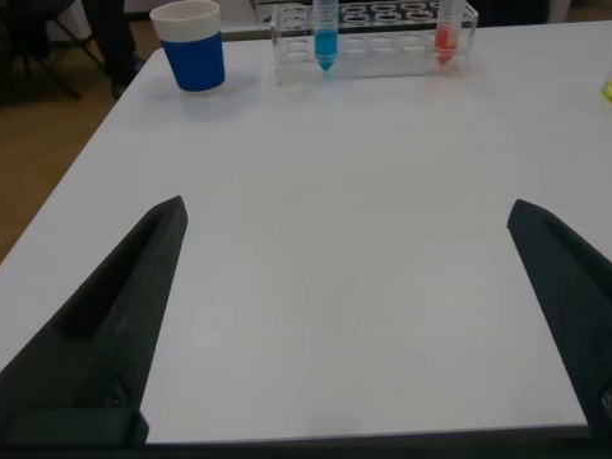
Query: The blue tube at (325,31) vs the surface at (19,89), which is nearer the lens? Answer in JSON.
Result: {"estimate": "blue tube at (325,31)"}
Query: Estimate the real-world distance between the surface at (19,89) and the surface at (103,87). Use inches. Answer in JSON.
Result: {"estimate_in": 19.8}
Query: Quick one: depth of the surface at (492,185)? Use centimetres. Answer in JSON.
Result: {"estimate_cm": 34.8}
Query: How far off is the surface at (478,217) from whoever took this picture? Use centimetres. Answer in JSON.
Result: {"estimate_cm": 32.1}
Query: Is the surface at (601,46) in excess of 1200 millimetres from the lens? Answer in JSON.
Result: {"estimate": false}
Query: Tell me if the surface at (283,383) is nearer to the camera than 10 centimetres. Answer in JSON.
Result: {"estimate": false}
